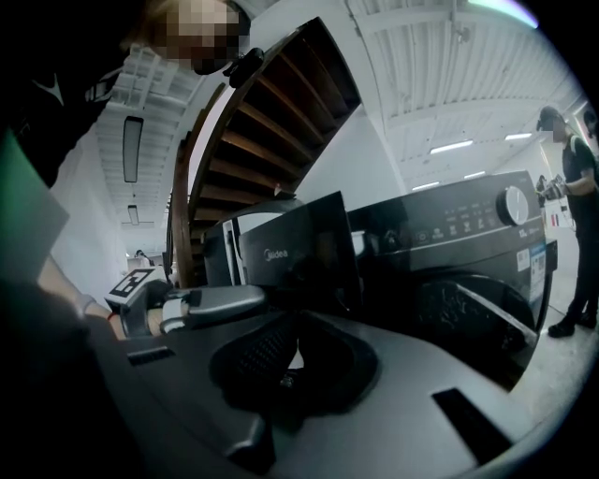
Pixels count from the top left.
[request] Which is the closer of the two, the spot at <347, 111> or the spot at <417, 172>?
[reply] The spot at <347, 111>.
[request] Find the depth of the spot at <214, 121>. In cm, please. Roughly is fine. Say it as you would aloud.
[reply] Ninety-seven centimetres.
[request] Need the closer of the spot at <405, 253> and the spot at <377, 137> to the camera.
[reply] The spot at <405, 253>.
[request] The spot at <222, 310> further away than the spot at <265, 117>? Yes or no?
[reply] No.
